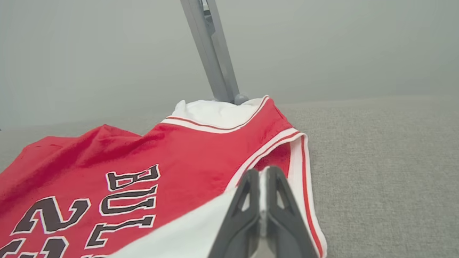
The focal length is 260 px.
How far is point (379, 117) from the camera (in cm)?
30.7
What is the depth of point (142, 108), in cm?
77.7
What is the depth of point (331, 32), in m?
0.538
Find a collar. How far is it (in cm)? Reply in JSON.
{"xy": [229, 129], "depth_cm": 31.6}
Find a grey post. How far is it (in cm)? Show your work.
Position in the image: (201, 19)
Edges: (189, 25), (219, 15)
Apparent size = √((219 - 189)² + (25 - 15)²) = 32 px
Actual size ≈ 7.3 cm
Distance = focal length × actual size / apparent size = 260 × 7.3 / 32 = 59.3 cm
